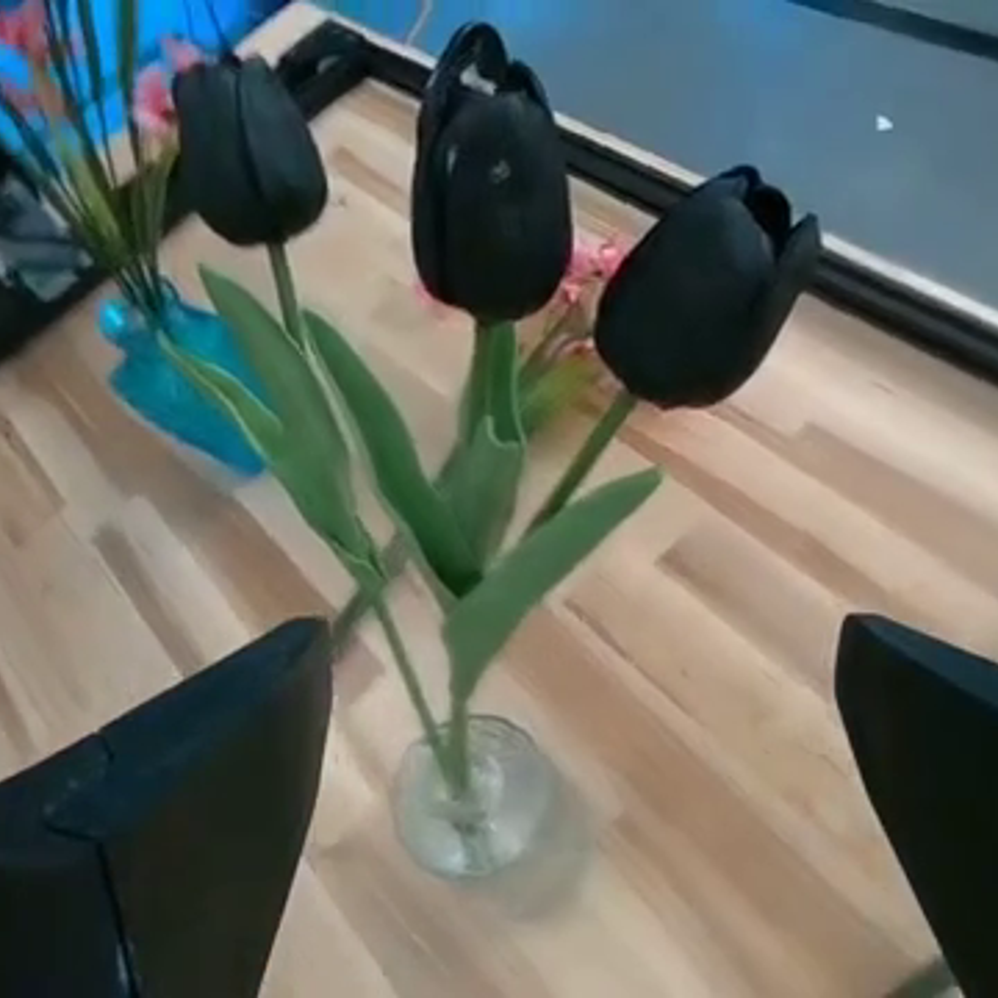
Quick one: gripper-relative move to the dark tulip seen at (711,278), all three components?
Right: 2.4 centimetres / up: 3.7 centimetres / forward: 6.7 centimetres.
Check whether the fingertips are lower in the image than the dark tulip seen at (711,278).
Yes.
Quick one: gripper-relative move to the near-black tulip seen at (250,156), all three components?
Left: 7.4 centimetres / up: 5.7 centimetres / forward: 13.6 centimetres.
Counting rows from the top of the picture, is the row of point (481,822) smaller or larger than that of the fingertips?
Larger.
